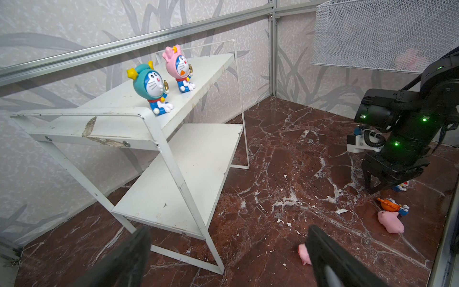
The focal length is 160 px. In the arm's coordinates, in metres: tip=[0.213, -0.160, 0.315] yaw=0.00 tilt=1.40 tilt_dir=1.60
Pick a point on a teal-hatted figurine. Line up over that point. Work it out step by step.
Teal-hatted figurine: at (150, 87)
Going straight down, the gripper lands: below the picture
Offset right in the picture: about -0.066 m
Offset up in the picture: about 0.112 m
Picture right, in the arm's axes = (cos(yaw), sin(yaw)) = (cos(0.00), sin(0.00)) = (1.000, 0.000)
Picture up, in the arm's axes = (-sin(yaw), cos(yaw)) = (0.000, 1.000)
Move = offset right * picture right + offset up * picture up = -0.066 * (1.000, 0.000) + 0.112 * (0.000, 1.000) = (-0.066, 0.112) m
Target = tip + move = (0.213, -0.160) + (-0.066, 0.112) = (0.147, -0.048) m
Distance to move = sqrt((-0.066)^2 + 0.112^2) = 0.130 m
Lined up already (within 0.02 m)? 0.130 >= 0.02, so no
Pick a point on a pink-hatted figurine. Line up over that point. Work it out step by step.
Pink-hatted figurine: at (388, 218)
Going straight down, the gripper lands: below the picture
Offset right in the picture: about 0.303 m
Offset up in the picture: about 0.138 m
Picture right, in the arm's axes = (cos(yaw), sin(yaw)) = (cos(0.00), sin(0.00)) = (1.000, 0.000)
Picture up, in the arm's axes = (-sin(yaw), cos(yaw)) = (0.000, 1.000)
Move = offset right * picture right + offset up * picture up = 0.303 * (1.000, 0.000) + 0.138 * (0.000, 1.000) = (0.303, 0.138) m
Target = tip + move = (0.213, -0.160) + (0.303, 0.138) = (0.516, -0.022) m
Distance to move = sqrt(0.303^2 + 0.138^2) = 0.333 m
Lined up already (within 0.02 m)? 0.333 >= 0.02, so no
